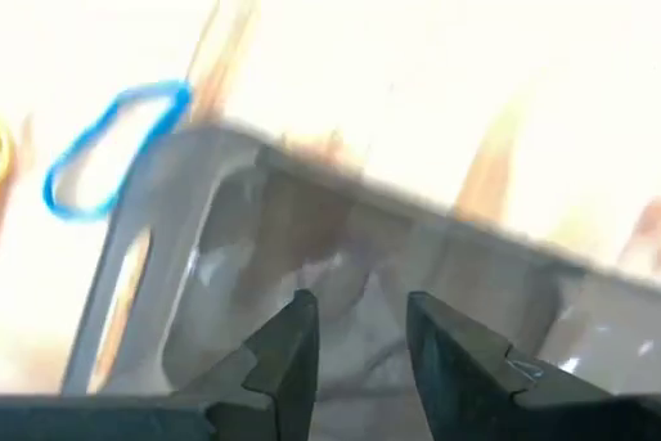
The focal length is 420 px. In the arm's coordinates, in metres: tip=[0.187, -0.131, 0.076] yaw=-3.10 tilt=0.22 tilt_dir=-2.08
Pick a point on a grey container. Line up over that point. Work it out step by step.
Grey container: pixel (298, 232)
Going straight down, the gripper lands at: (327, 246)
Gap right in the image ≈ -0.013 m
Gap up in the image ≈ 0.008 m
Image right, in the arm's axes = (cos(yaw), sin(yaw)) = (cos(-3.10), sin(-3.10)) = (-0.999, -0.042)
Image up, in the arm's axes = (-sin(yaw), cos(yaw)) = (0.042, -0.999)
Move = gap right * image right + gap up * image up = -0.013 * (-0.999, -0.042) + 0.008 * (0.042, -0.999) = (0.013, -0.007) m
Goal = tip + move = (0.187, -0.131) + (0.013, -0.007) = (0.200, -0.138) m
Distance to move = sqrt(0.013^2 + (-0.007)^2) = 0.015 m
Lined up already (within 0.02 m)? 0.015 < 0.02, so yes
